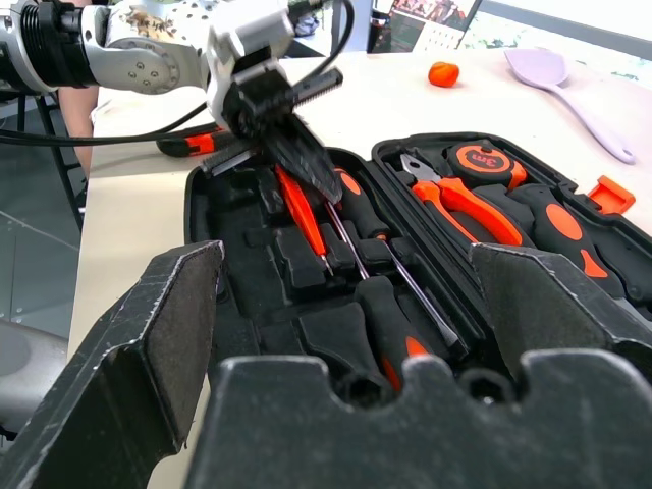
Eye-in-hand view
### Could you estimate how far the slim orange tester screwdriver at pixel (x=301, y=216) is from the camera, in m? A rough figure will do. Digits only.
0.27

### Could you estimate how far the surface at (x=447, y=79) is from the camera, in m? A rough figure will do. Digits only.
0.54

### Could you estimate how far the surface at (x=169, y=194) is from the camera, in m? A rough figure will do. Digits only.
0.32

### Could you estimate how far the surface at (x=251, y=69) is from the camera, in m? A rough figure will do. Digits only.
0.25

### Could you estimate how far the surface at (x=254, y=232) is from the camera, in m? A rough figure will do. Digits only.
0.27

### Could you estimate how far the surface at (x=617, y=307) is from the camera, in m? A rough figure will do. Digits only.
0.06

